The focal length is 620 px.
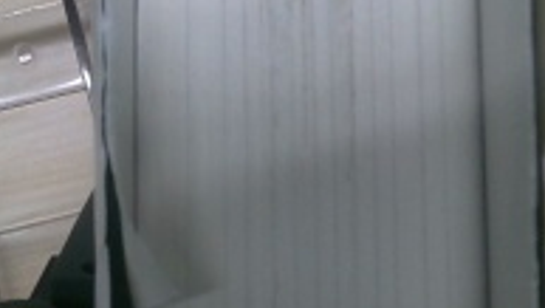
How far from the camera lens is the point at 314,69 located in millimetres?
70

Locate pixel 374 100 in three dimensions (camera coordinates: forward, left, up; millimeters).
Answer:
(70, -11, 6)

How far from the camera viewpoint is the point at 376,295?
0.069 meters

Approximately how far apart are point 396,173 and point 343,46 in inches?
0.60

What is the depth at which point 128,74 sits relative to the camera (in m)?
0.067

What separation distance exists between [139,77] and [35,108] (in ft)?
0.757

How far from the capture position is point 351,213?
0.227 feet

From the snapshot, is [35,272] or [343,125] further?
[35,272]

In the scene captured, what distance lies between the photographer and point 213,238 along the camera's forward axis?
2.66 inches

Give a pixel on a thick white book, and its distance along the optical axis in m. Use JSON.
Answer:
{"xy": [312, 125], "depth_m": 0.069}

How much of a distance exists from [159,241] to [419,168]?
0.098ft

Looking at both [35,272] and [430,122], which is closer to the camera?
[430,122]

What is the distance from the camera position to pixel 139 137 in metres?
0.067

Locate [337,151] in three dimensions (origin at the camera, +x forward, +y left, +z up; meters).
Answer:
(0.070, -0.007, 0.000)

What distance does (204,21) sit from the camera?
0.069m

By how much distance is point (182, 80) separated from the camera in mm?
68

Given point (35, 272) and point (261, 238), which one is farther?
point (35, 272)

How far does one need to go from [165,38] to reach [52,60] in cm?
23.2
